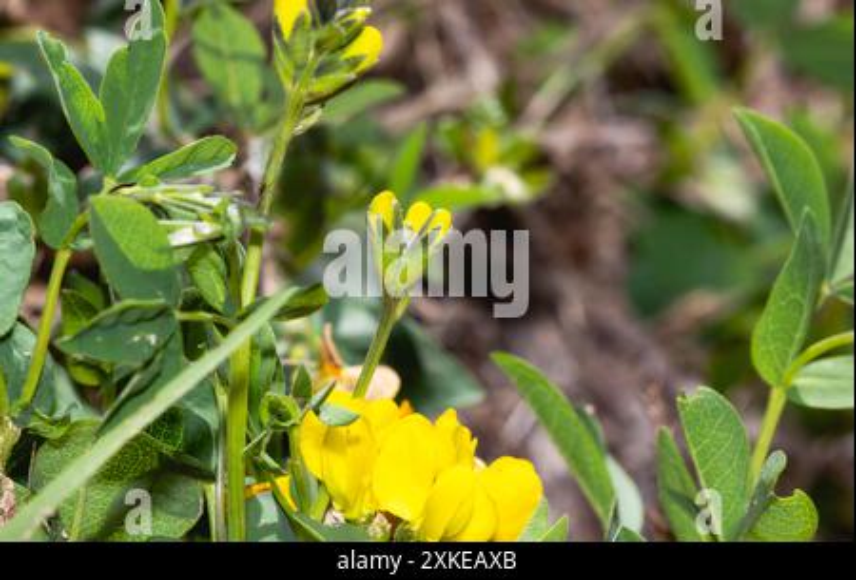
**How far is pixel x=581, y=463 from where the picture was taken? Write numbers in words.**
eighteen centimetres

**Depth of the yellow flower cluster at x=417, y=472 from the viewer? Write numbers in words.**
fifteen centimetres

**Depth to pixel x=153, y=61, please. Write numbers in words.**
sixteen centimetres

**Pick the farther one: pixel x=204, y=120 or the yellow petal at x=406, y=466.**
pixel x=204, y=120

